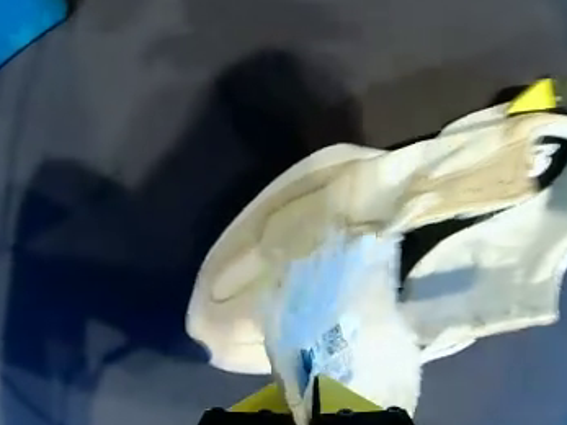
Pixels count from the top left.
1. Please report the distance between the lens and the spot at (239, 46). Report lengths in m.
Looks like 0.207 m.
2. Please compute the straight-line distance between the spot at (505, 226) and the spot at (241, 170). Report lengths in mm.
I get 176 mm.
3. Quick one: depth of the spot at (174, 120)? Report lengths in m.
Depth: 0.211 m.
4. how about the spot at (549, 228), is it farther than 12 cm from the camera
Yes
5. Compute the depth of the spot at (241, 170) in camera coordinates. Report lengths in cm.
That's 21.8 cm.
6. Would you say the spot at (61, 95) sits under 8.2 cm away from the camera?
No
